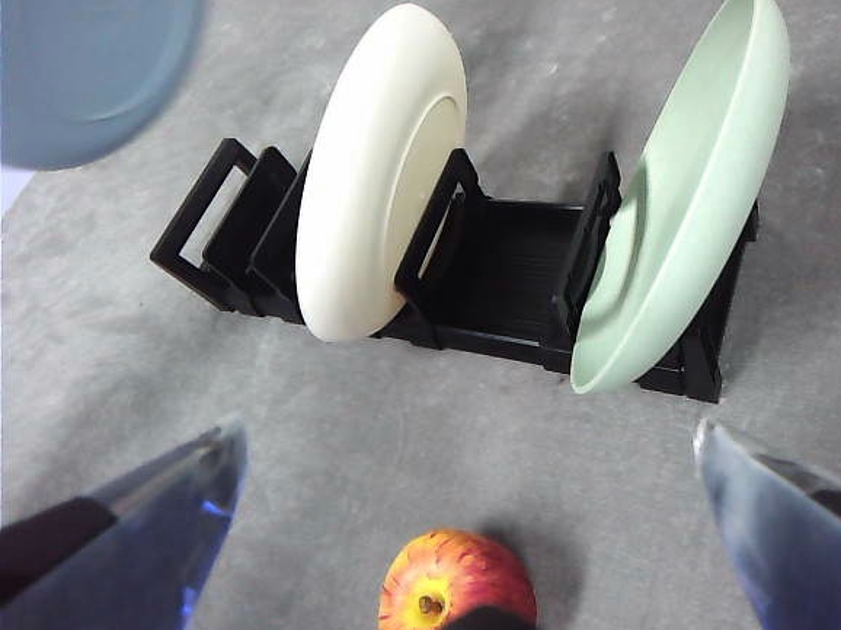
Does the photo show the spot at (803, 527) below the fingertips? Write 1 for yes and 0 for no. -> 1
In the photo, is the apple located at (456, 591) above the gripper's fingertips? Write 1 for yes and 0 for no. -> 0
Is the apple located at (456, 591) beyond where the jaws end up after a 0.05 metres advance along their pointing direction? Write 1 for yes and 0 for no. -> 1
